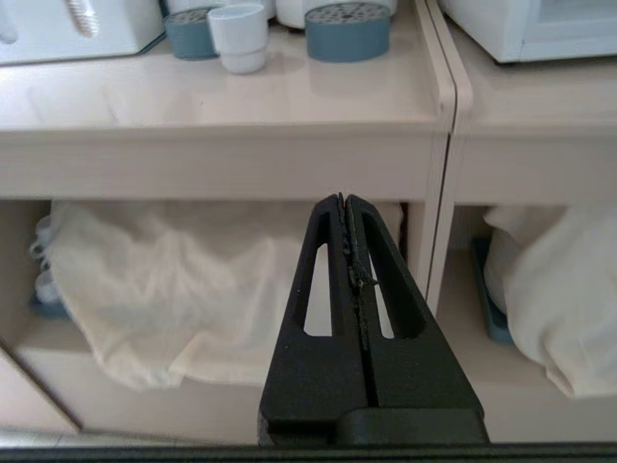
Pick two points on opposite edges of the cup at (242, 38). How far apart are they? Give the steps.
Physical size ≈ 7.2 cm
Edges: (212, 41), (268, 37)
Apparent size = √((268 − 212)² + (41 − 37)²) = 56 px
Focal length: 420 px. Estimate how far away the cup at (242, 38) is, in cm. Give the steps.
Distance from the camera = focal length × physical size / apparent size = 420 × 7.2 / 56 = 54.0 cm
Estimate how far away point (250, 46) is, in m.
0.531
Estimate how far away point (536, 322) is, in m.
0.690
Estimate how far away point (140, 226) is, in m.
0.800
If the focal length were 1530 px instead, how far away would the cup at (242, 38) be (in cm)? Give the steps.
Distance from the camera = focal length × physical size / apparent size = 1530 × 7.2 / 56 = 196.7 cm
